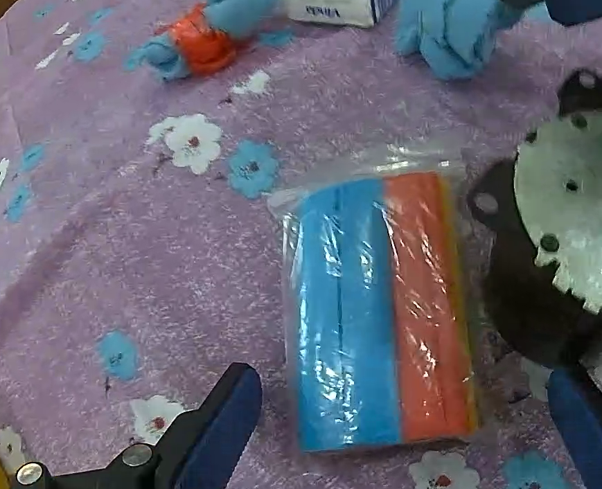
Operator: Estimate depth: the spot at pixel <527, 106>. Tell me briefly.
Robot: The spot at pixel <527, 106> appears at a camera distance of 0.139 metres.
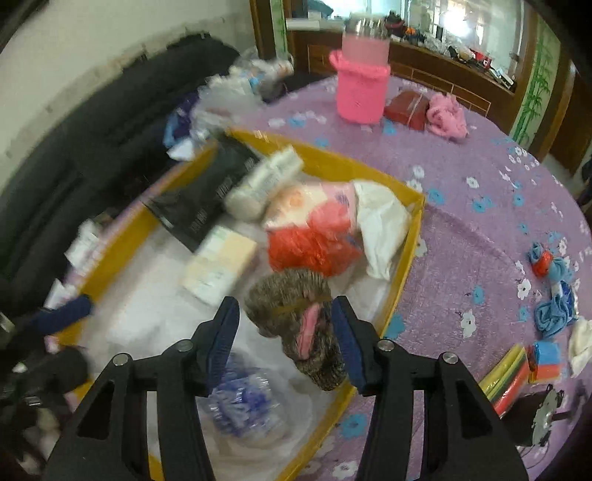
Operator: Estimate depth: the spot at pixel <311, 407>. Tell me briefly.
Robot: The spot at pixel <311, 407> appears at a camera distance of 0.129 metres.
